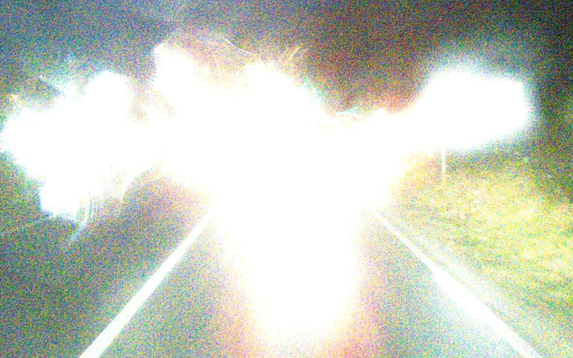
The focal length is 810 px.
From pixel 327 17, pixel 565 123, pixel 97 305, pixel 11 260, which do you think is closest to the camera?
pixel 97 305

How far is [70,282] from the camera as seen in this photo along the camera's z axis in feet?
27.7

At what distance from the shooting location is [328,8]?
529 inches

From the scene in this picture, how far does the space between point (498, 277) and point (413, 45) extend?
32.8 ft

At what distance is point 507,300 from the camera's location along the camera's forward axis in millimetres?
7378

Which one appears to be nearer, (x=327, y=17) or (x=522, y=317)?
(x=522, y=317)

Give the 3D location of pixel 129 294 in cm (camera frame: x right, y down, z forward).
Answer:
(-148, 103, 776)

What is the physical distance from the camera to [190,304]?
305 inches

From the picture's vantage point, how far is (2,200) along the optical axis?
1665 cm

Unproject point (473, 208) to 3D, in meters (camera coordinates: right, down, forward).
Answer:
(3.17, 0.47, 13.68)

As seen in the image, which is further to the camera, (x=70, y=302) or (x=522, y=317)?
(x=70, y=302)

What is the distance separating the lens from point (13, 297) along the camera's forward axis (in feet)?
25.6

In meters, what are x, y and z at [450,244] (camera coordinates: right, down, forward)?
(2.09, 0.80, 10.37)

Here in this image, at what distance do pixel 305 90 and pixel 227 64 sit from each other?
4.59ft

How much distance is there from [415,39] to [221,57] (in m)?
5.40

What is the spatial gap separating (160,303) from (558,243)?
468cm

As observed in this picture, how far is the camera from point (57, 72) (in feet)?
111

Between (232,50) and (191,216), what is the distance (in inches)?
110

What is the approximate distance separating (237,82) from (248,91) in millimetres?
271

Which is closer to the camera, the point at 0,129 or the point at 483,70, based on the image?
the point at 483,70

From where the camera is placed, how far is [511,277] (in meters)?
7.97

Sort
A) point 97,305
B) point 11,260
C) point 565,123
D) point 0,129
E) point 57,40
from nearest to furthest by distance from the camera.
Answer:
point 97,305, point 11,260, point 565,123, point 57,40, point 0,129

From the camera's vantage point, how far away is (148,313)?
7.14 m
